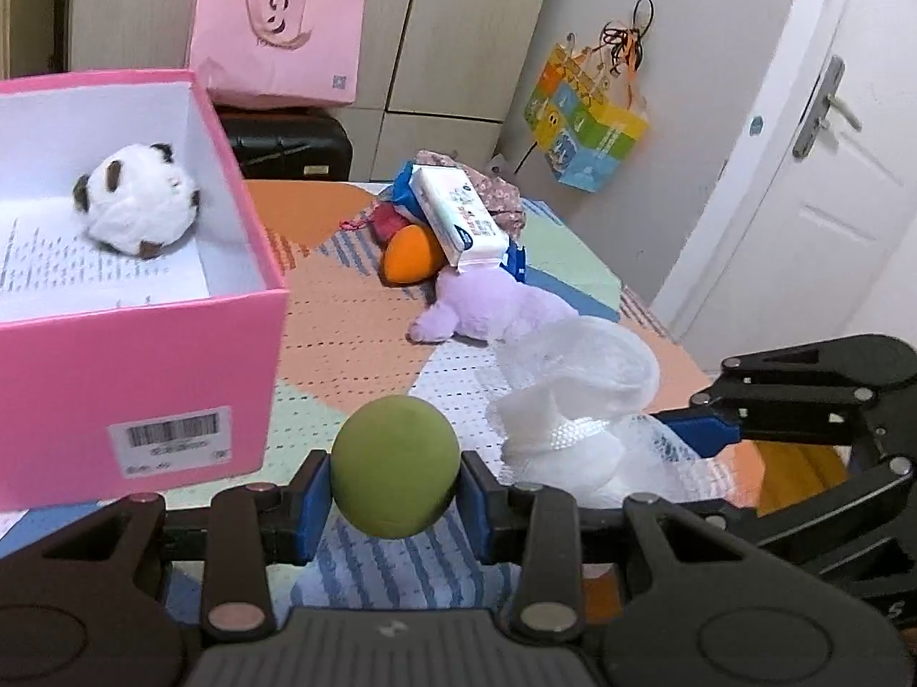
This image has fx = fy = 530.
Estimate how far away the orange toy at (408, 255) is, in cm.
37.3
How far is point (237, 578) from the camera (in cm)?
7.0
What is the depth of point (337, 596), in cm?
20.5
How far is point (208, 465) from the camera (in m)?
0.219
